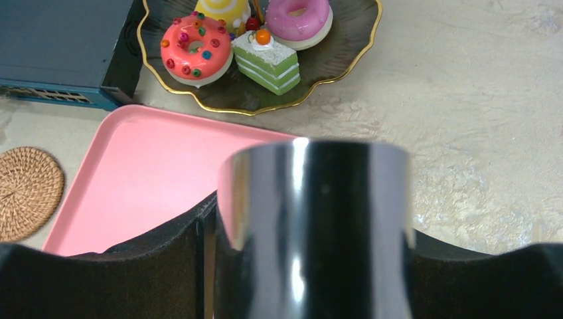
Is it untrue that the red donut at <196, 51> is not right of the pink donut at <298, 23>?
=> no
If the red donut at <196, 51> were removed, would the number of items to the left of the gripper, from the camera's view, go down?
=> yes
